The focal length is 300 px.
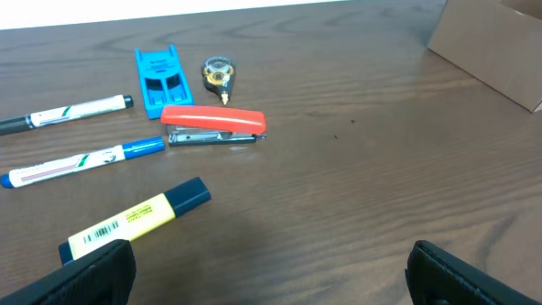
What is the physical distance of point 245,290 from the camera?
0.214 meters

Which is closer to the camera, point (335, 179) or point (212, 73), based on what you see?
point (335, 179)

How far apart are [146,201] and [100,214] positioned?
45 millimetres

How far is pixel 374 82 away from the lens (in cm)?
42.0

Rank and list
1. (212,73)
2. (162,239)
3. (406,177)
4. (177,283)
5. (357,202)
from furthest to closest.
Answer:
1. (212,73)
2. (406,177)
3. (357,202)
4. (162,239)
5. (177,283)

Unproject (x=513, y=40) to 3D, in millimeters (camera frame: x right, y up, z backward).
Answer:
(313, 144, -382)

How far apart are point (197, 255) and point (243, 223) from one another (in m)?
0.045

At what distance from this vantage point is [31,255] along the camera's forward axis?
0.222 m

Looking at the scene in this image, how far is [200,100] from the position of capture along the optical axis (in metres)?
0.370

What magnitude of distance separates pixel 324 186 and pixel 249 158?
80 mm

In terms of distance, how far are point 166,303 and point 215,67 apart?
29.2 centimetres

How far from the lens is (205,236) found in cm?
24.2

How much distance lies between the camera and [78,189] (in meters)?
0.267

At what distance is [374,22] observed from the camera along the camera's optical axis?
1.885 ft

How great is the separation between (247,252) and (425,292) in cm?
16.6

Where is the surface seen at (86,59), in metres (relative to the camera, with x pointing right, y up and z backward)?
(-0.266, 0.135, -0.423)

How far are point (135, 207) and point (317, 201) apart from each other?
156 millimetres

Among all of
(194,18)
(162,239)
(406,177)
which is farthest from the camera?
(194,18)

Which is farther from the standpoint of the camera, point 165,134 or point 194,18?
point 194,18

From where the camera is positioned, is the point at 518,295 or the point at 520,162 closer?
the point at 518,295

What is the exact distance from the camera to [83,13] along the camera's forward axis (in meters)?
0.501

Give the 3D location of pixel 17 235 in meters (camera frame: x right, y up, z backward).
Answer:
(-0.201, -0.066, -0.232)

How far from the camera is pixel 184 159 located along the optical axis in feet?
0.982
